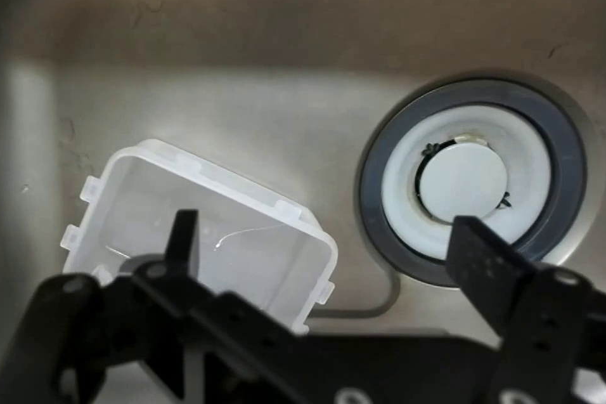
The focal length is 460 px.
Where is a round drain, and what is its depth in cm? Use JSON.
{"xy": [463, 181], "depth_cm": 41.2}
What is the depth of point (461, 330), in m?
0.433
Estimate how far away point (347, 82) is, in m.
0.366
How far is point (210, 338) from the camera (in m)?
0.088
